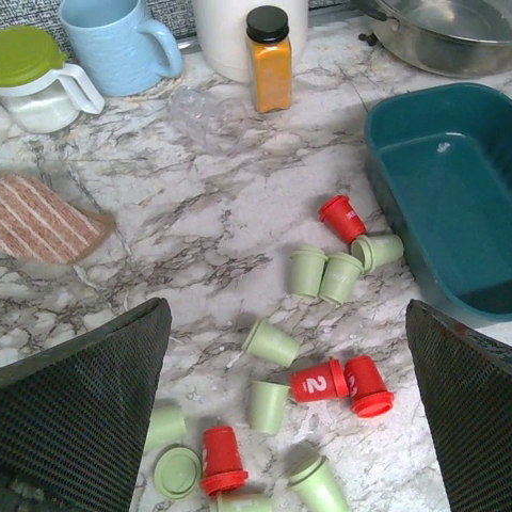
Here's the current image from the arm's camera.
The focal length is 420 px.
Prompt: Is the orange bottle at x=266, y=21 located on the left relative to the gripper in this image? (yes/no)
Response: yes

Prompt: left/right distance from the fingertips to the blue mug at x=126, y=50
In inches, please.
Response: 6.8 inches left, more or less.

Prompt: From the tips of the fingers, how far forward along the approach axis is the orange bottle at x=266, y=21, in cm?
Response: About 35.6 centimetres.

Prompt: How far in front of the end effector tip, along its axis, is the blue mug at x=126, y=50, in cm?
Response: That'd be 37.8 centimetres.

